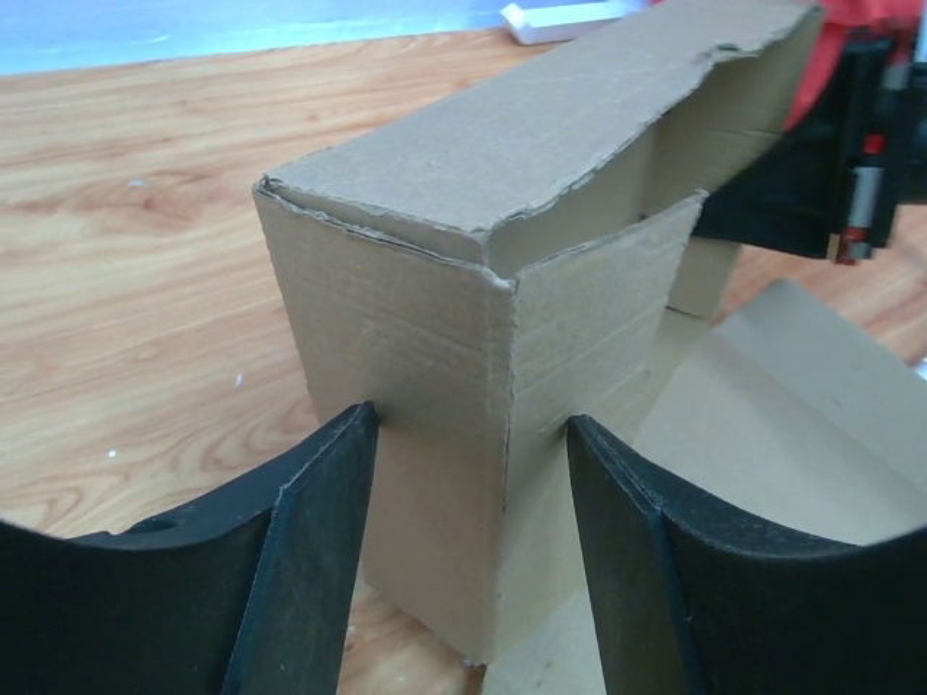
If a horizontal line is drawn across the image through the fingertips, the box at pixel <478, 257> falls above it.
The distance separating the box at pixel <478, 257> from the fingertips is 6 cm.
